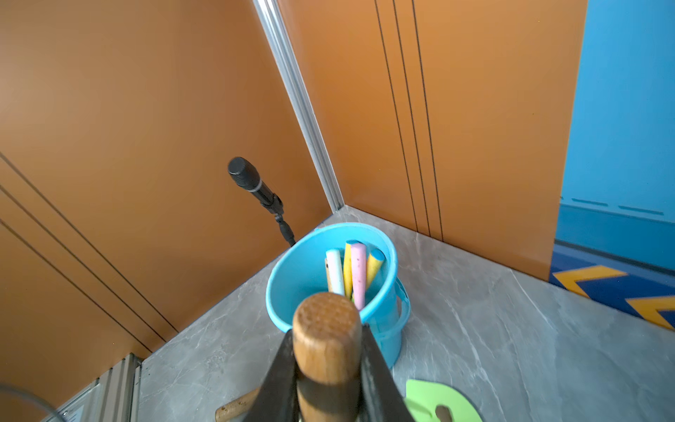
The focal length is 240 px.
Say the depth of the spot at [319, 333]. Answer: Somewhere near 6.6 cm.
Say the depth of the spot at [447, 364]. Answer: Somewhere near 36.8 cm.
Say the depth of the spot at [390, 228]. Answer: Somewhere near 67.6 cm.
